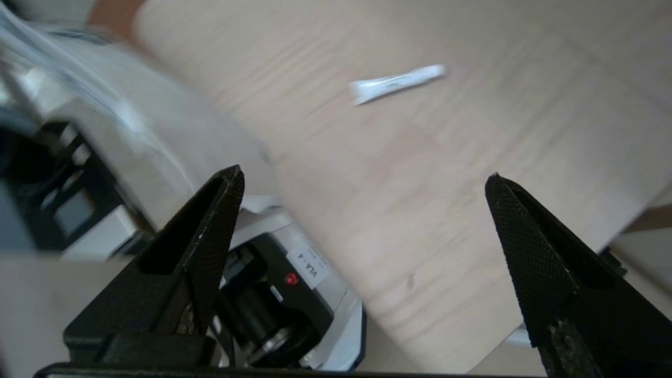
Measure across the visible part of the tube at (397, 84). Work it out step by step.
Actual span ≈ 7.8 cm
Edges: (353, 94), (444, 74)
Apparent span = √((444 − 353)² + (94 − 74)²) = 93 px
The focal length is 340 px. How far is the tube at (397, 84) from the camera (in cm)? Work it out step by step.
Distance from the camera = focal length × actual span ÷ apparent span = 340 × 7.8 ÷ 93 = 28.5 cm
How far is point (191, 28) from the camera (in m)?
0.358
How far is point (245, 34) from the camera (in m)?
0.340
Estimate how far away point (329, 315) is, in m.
0.802
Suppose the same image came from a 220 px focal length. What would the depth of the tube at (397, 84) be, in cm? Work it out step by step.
Distance from the camera = focal length × actual span ÷ apparent span = 220 × 7.8 ÷ 93 = 18.5 cm
